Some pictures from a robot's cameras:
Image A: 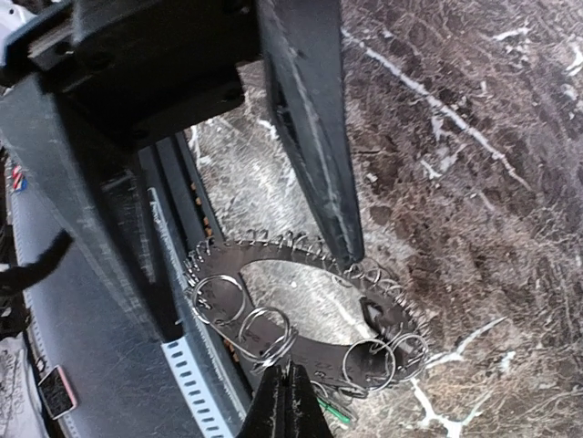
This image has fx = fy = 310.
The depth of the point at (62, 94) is 6.4cm.
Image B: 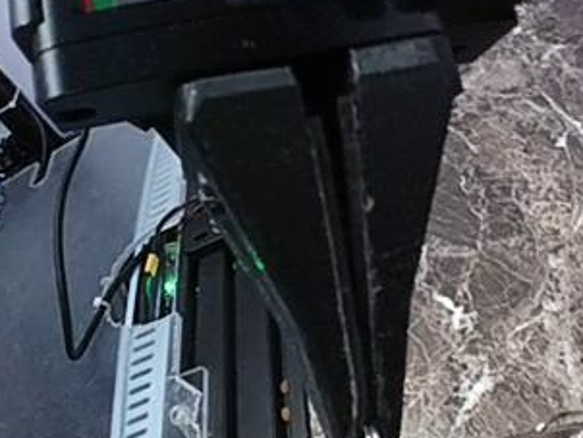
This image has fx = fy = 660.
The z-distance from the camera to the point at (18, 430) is 41.7cm.
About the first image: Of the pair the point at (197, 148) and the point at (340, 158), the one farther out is the point at (197, 148).
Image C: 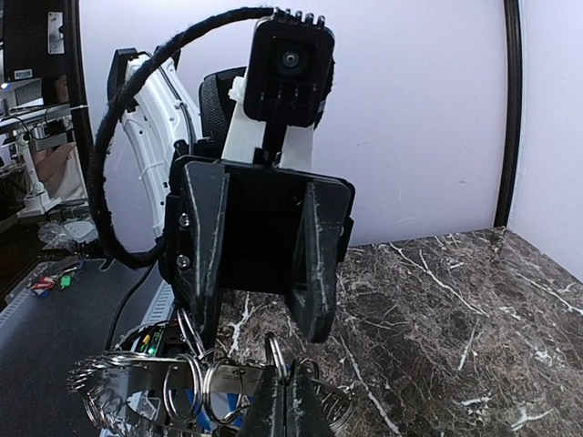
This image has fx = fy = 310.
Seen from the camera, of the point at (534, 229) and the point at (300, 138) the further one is the point at (534, 229).
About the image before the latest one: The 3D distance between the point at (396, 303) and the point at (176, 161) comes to 45.5cm.
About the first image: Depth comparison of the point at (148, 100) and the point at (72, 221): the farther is the point at (148, 100).
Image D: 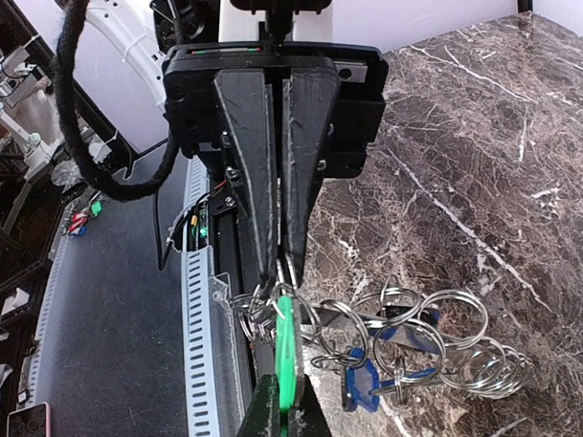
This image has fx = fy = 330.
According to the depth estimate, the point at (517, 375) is 20.2cm from the camera.
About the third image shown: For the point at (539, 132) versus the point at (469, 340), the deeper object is the point at (539, 132).
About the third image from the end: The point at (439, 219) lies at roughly 36.1cm from the camera.
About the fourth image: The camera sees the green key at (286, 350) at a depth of 8.2cm.
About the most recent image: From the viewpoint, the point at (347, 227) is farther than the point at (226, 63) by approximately 24.8cm.
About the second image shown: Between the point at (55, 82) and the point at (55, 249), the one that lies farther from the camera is the point at (55, 249).
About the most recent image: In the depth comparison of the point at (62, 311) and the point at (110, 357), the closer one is the point at (110, 357).
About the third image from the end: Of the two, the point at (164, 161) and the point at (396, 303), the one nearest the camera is the point at (396, 303).
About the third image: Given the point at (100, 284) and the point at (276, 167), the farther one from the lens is the point at (100, 284).
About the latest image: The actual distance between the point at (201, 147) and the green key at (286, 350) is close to 12.5cm.
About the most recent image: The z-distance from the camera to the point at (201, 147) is 17.1cm.
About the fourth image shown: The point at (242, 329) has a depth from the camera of 33.1cm.
